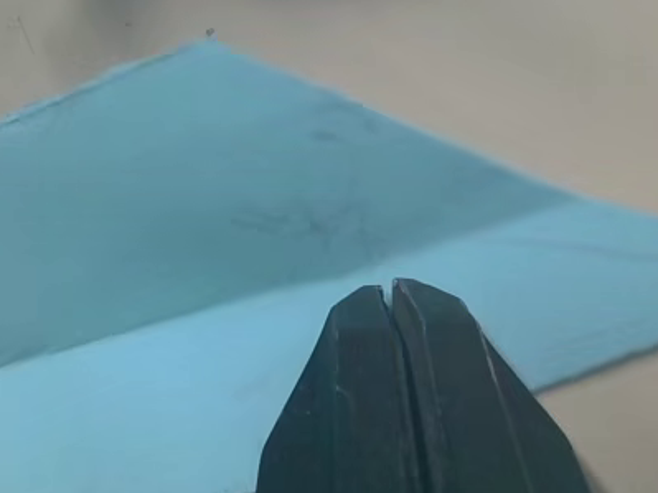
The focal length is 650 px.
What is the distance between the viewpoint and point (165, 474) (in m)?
0.096

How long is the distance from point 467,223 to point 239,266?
1.58 inches

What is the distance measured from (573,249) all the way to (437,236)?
22 millimetres

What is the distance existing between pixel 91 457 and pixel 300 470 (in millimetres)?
52

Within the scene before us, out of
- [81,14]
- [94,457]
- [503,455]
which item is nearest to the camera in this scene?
[503,455]

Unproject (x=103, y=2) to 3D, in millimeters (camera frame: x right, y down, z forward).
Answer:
(-56, -60, 157)

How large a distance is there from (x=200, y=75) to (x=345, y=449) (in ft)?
0.297

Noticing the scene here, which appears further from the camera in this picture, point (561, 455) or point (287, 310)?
point (287, 310)

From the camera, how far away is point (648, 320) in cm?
9.5

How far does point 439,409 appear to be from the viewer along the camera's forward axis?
0.066 metres

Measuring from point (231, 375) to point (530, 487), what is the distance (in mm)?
56

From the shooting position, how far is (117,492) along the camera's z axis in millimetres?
96

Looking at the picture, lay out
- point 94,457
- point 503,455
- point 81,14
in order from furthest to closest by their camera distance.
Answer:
point 81,14 > point 94,457 > point 503,455

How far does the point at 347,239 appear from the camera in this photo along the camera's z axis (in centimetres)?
11.3

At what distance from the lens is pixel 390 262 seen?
4.29 inches

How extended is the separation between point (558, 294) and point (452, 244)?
0.062 feet

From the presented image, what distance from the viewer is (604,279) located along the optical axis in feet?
0.328

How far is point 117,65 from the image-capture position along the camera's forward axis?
0.456ft

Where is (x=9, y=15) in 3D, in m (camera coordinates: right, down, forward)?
(-0.082, -0.059, 0.164)

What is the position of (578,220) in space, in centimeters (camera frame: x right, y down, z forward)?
(4.1, -0.4, 10.6)

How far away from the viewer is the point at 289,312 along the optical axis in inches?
4.27

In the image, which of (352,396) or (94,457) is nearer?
(352,396)

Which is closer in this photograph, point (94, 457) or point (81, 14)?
point (94, 457)
